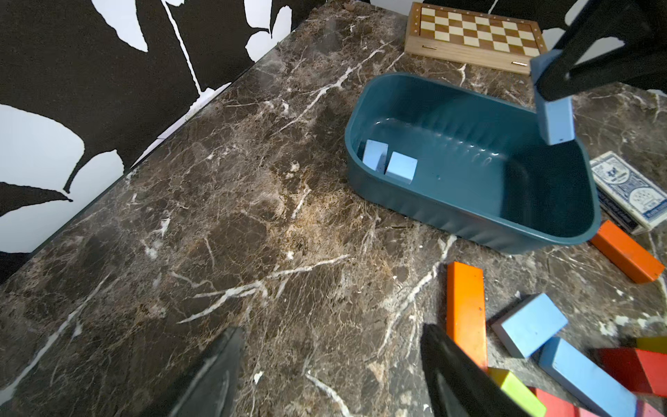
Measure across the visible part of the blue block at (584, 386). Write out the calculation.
Real size ≈ 3.2 cm
Endpoints: (576, 397), (599, 368)
Apparent size = sqrt((599 - 576)^2 + (397 - 368)^2) = 37 px
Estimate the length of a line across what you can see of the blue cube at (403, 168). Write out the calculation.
Real size ≈ 3.1 cm
Endpoints: (389, 163), (415, 172)
Apparent size = sqrt((415 - 389)^2 + (172 - 163)^2) = 28 px
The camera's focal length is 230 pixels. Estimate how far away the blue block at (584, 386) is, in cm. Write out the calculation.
Distance = focal length * real size / apparent size = 230 * 3.2 / 37 = 19.9 cm
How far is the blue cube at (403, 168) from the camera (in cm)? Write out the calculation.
Distance = focal length * real size / apparent size = 230 * 3.1 / 28 = 25.5 cm
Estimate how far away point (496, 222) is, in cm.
20.4
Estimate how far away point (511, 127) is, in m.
0.295
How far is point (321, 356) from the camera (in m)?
0.205
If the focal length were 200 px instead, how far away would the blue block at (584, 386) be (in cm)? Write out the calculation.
Distance = focal length * real size / apparent size = 200 * 3.2 / 37 = 17.3 cm
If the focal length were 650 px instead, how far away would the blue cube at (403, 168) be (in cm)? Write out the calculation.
Distance = focal length * real size / apparent size = 650 * 3.1 / 28 = 72.0 cm
